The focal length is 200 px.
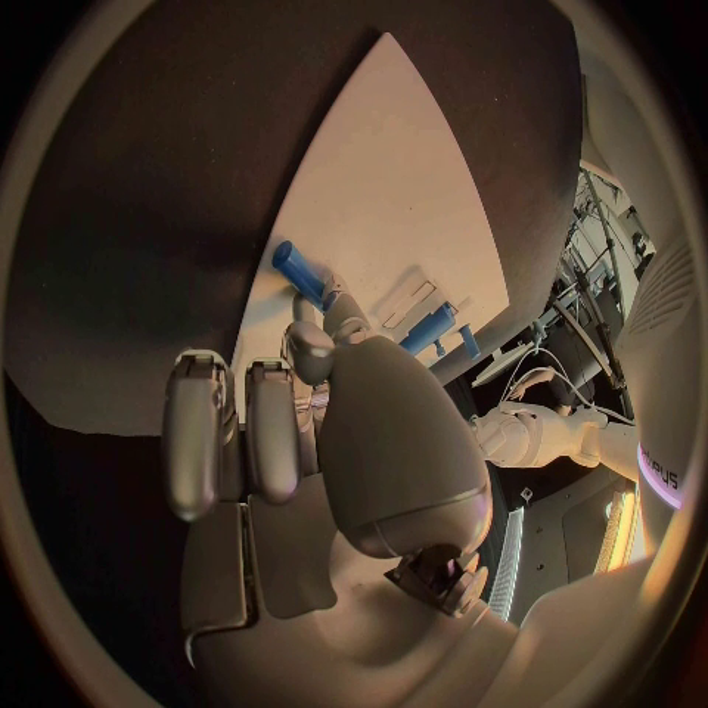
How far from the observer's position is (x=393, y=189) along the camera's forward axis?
9.3 cm

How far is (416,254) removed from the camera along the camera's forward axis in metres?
0.136

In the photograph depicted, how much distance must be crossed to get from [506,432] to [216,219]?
47.6 centimetres

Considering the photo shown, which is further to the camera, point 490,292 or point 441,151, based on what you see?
point 490,292

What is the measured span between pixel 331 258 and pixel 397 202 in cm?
4.8

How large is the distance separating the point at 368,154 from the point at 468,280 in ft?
0.535

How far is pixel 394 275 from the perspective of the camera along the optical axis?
0.146m

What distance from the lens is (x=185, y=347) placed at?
0.130m

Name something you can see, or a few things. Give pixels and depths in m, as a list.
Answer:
- small blue peg [301, 269]: 0.107 m

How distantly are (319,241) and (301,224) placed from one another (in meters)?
0.014

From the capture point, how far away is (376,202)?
9.7 centimetres

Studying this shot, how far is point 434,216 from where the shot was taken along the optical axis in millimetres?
113

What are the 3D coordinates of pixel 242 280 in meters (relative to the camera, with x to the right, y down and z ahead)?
(-0.066, -0.036, 0.111)

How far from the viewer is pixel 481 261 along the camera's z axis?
0.166 metres

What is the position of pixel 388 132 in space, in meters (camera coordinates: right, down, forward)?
(0.019, -0.082, 0.069)

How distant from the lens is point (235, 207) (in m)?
0.077

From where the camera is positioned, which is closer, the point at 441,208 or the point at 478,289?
the point at 441,208

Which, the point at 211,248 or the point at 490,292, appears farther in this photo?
the point at 490,292
